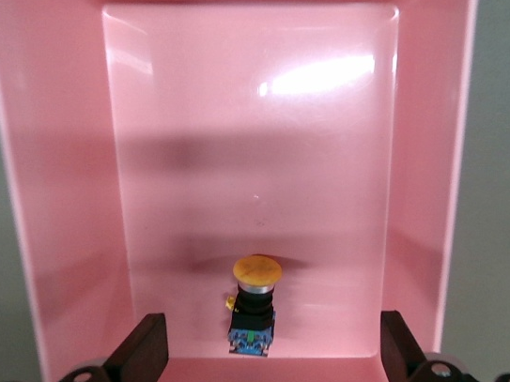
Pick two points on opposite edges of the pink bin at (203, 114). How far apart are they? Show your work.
Physical span: about 24.4 cm
Opposite edges: (10, 184), (456, 184)
Apparent span = 456 - 10 = 446 px
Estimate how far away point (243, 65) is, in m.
0.269
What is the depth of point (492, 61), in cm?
26.9
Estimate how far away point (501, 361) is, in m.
0.328
